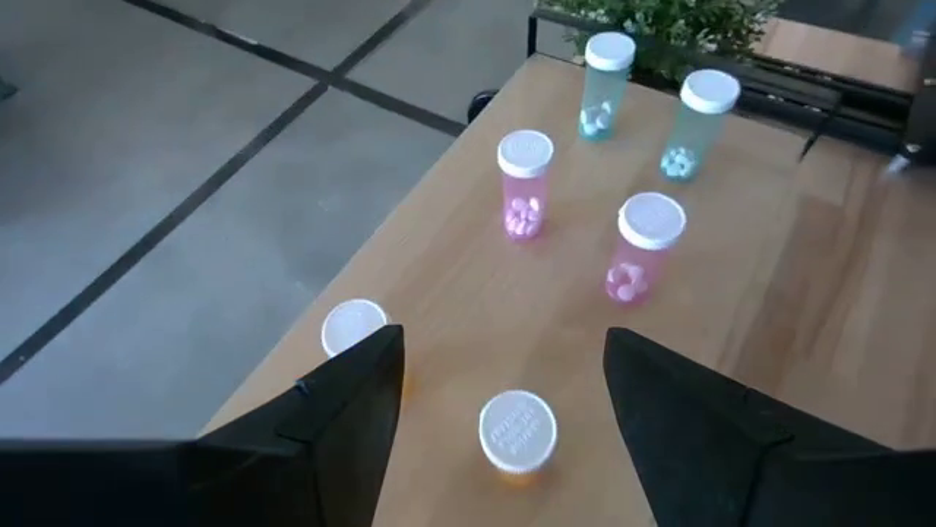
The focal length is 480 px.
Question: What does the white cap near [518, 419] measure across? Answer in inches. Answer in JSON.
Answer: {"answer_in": 1.0}

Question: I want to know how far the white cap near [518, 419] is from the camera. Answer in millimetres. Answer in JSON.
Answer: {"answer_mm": 161}

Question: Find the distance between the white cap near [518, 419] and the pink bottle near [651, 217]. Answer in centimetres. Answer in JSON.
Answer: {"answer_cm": 10.3}

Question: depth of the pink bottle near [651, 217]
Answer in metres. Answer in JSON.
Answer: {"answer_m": 0.200}

